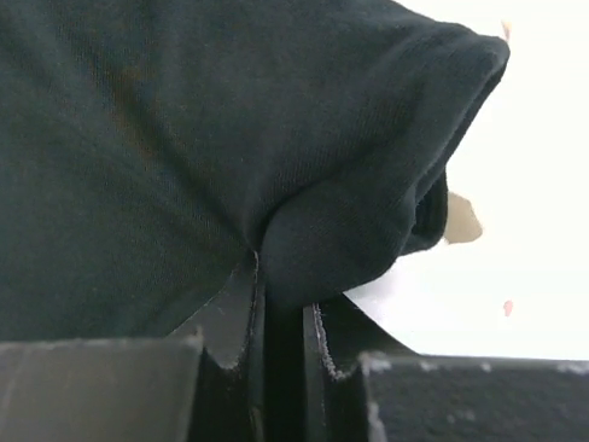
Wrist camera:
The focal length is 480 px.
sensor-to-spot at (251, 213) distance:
4.8 in
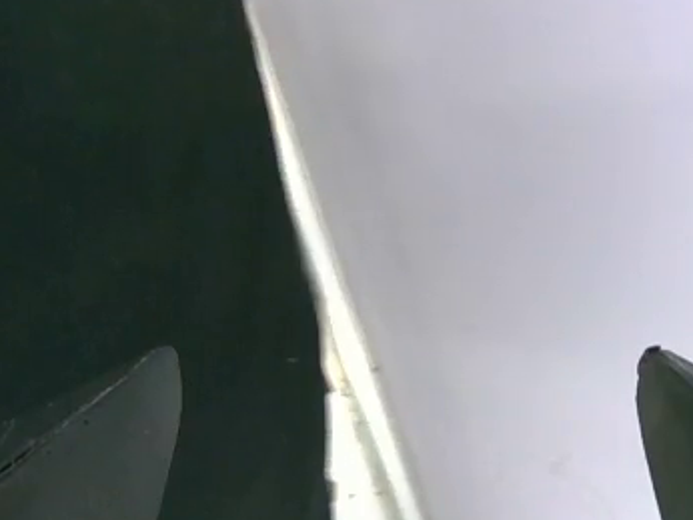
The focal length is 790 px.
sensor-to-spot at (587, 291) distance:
10.4 in
